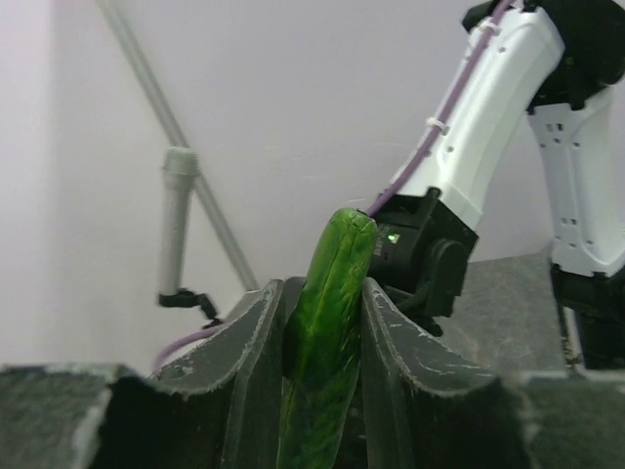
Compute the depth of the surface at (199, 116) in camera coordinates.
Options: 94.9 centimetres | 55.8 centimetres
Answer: 94.9 centimetres
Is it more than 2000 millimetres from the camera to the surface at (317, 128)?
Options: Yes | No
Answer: No
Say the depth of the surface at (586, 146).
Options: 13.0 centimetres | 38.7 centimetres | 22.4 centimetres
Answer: 38.7 centimetres
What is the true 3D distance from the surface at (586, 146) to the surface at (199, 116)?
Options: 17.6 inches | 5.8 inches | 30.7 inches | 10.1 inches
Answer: 30.7 inches
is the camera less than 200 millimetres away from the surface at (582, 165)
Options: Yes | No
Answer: No
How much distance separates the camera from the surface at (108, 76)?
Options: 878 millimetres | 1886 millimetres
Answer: 878 millimetres
